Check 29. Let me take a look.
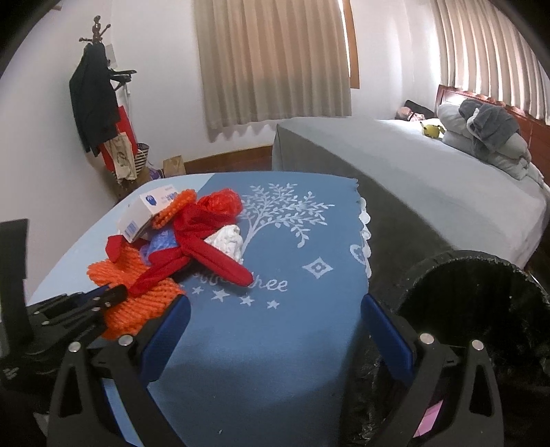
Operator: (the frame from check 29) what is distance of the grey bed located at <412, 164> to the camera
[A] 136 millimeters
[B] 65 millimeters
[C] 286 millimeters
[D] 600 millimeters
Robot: D
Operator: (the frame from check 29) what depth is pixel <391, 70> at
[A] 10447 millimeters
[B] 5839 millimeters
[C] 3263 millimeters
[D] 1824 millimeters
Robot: D
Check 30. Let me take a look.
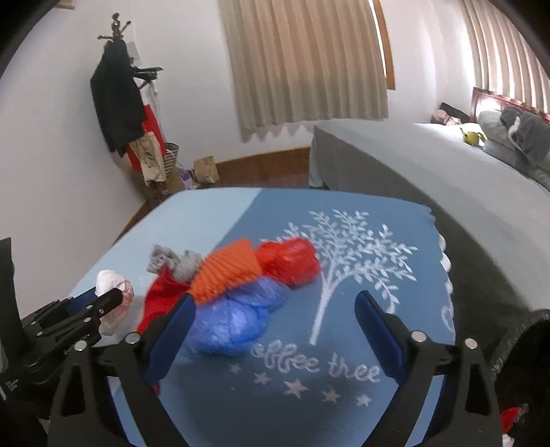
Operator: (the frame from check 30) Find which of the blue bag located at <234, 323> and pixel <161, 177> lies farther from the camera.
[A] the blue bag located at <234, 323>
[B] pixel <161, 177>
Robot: B
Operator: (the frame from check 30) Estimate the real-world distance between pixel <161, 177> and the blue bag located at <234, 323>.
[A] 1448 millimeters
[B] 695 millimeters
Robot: A
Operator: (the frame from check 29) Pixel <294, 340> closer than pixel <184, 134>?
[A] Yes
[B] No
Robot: A
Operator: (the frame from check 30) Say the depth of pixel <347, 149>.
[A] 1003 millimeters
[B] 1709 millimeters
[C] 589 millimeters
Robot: A
